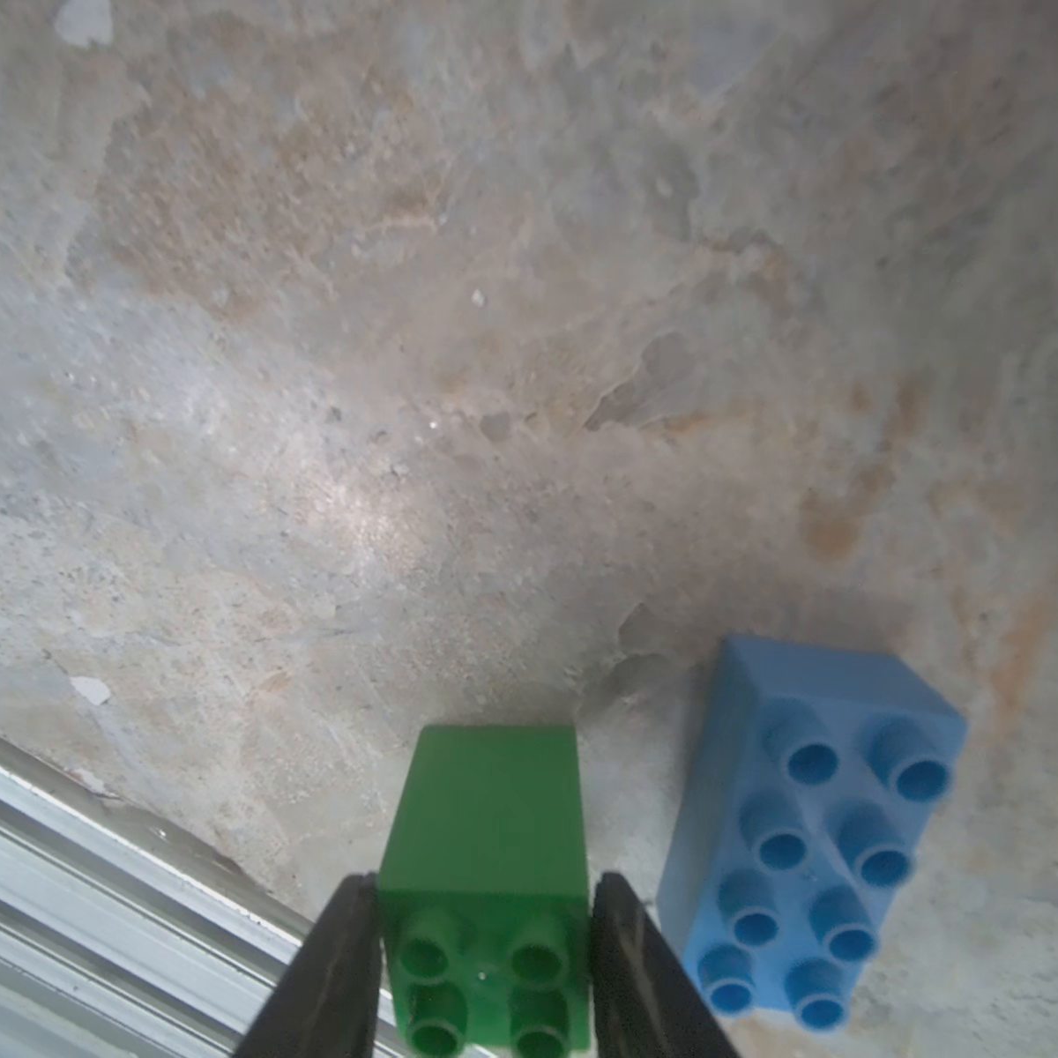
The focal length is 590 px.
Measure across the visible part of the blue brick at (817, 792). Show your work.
True size: about 6.3 cm
Opposite edges: (761, 1006), (854, 652)
Size in the image = sqrt((854 - 761)^2 + (1006 - 652)^2) = 366 px
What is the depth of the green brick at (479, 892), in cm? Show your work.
True size: about 3.0 cm
Opposite edges: (378, 892), (588, 892)
Size in the image = 588 - 378 = 210 px
Depth = focal length * true size / size in the image = 590 * 3.0 / 210 = 8.4 cm
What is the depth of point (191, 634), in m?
0.12
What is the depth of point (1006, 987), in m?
0.13
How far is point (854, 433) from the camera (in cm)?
9.6
